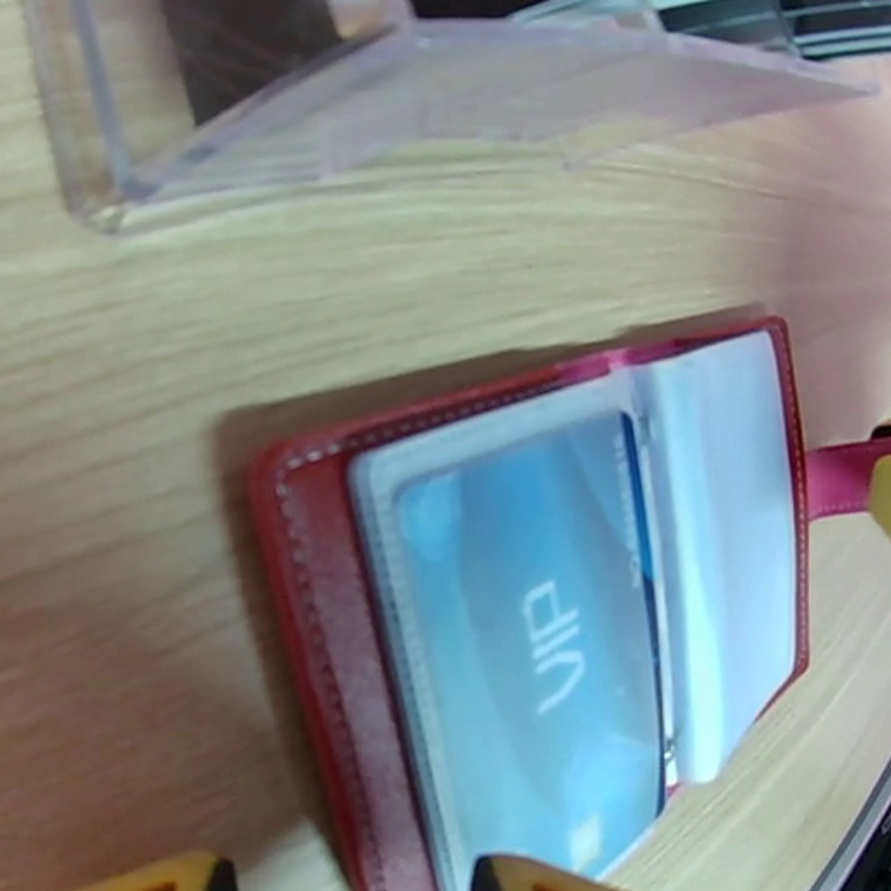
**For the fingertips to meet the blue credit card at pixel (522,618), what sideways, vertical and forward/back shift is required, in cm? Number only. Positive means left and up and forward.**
-2.5, +2.2, +3.1

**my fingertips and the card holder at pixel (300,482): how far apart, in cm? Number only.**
5.4

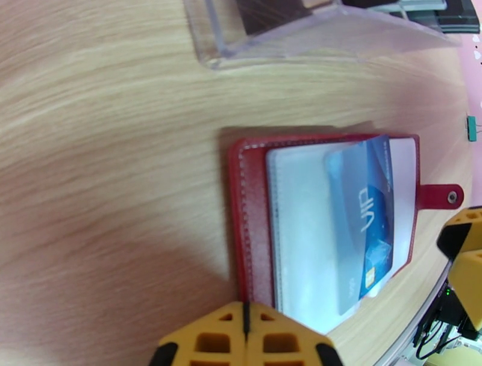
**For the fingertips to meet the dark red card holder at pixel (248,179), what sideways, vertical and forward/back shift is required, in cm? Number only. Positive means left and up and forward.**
+0.0, +4.9, +1.7

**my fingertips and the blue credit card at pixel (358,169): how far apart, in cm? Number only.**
7.6

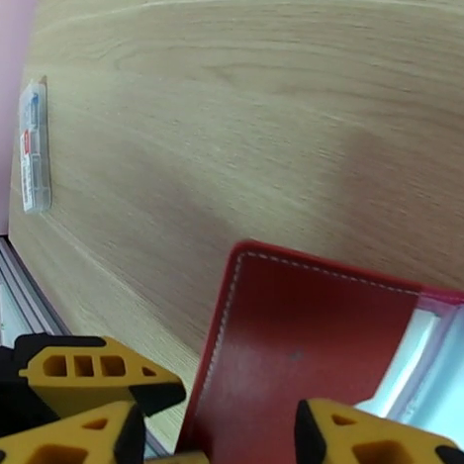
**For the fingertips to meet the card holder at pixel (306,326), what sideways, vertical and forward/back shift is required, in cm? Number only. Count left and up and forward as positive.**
-2.4, +0.2, +3.0

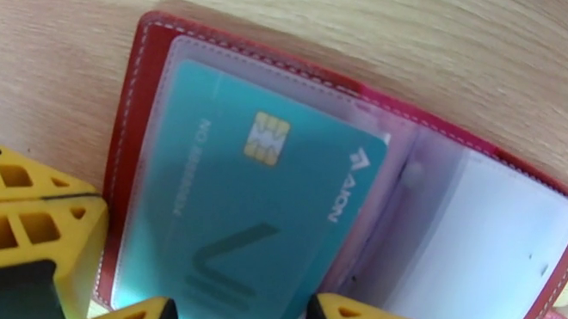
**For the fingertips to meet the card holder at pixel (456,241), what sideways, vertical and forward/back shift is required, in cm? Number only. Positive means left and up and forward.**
-5.6, +2.3, -0.1

